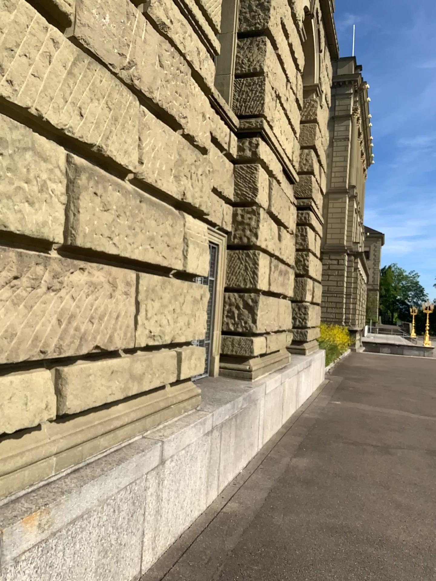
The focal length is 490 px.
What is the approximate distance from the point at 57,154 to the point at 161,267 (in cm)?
119

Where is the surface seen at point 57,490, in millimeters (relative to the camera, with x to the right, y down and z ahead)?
(-672, 864, 2047)

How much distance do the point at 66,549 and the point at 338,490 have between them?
285 centimetres

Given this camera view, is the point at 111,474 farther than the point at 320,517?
No

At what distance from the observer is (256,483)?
4.25m

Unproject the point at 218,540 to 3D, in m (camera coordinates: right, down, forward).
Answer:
(0.01, 1.69, 3.23)

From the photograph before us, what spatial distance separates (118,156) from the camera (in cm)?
268

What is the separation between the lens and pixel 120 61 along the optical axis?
8.82 ft

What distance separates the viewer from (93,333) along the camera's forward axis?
2.40 metres

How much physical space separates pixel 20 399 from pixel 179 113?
231cm

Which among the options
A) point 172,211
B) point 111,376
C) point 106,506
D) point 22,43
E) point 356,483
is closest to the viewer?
point 22,43

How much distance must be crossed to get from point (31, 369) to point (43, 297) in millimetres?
301

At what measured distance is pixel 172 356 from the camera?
3.43m

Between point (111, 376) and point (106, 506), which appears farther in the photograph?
point (111, 376)

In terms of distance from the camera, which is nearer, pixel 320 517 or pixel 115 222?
pixel 115 222

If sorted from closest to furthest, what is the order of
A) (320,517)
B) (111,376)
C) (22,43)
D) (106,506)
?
(22,43)
(106,506)
(111,376)
(320,517)

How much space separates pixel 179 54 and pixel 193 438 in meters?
2.70

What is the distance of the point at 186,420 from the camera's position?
11.5 feet

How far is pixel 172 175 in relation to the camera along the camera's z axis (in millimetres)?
3352

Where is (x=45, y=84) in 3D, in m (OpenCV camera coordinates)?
(-0.73, -0.85, 2.06)

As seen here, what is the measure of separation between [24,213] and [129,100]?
3.75 ft

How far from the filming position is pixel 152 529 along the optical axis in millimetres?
2877

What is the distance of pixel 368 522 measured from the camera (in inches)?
145
